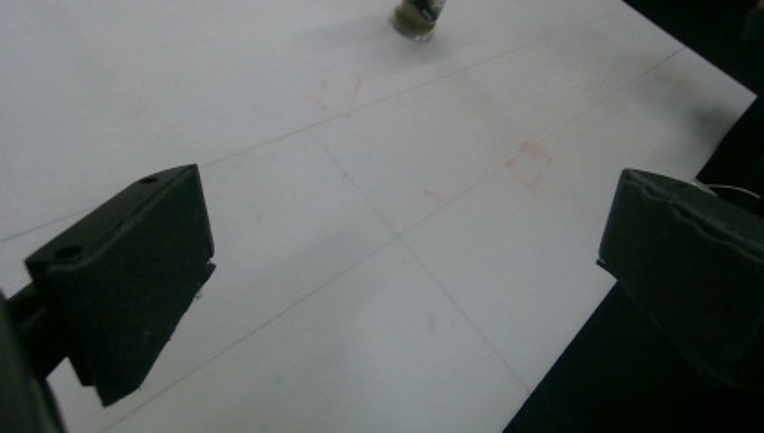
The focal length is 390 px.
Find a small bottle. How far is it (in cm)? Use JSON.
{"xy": [409, 26], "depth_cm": 33.2}
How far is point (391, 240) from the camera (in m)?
0.23
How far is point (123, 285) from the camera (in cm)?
6.1
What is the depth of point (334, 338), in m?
0.19
